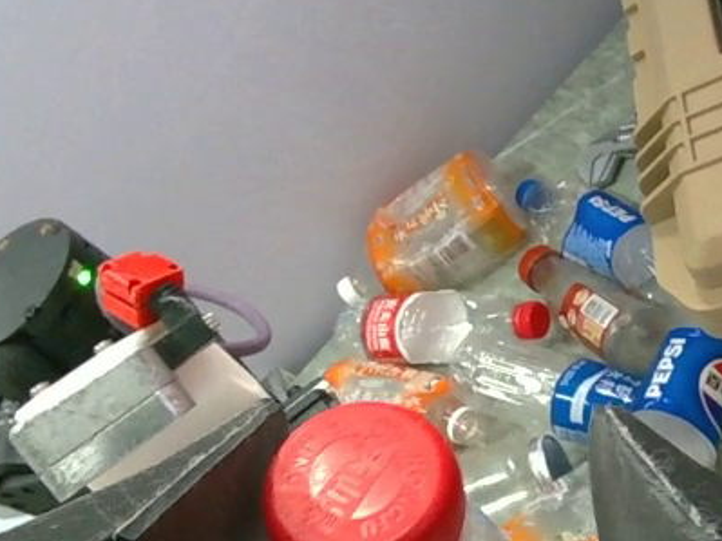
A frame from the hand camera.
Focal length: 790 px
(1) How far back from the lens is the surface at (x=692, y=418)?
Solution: roughly 455 mm
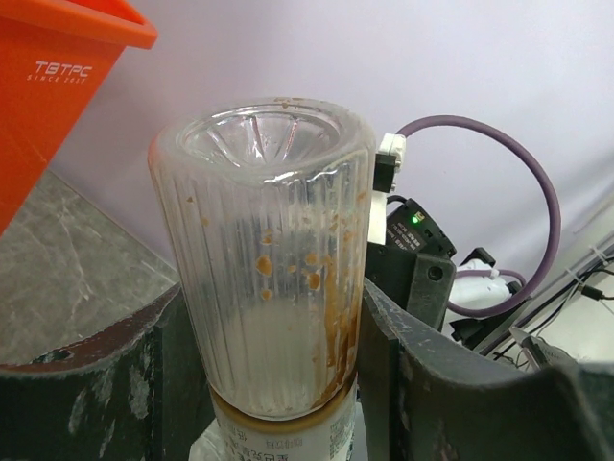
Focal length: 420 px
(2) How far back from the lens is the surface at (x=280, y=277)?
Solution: roughly 100 mm
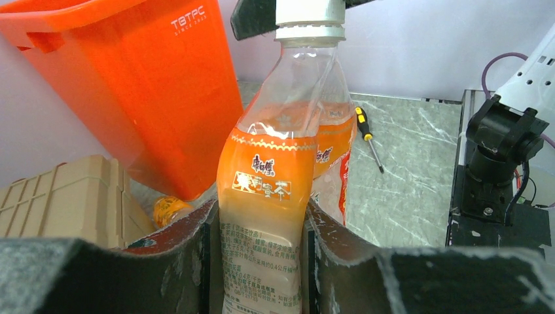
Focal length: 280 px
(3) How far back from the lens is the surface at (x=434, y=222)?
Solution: roughly 456 mm
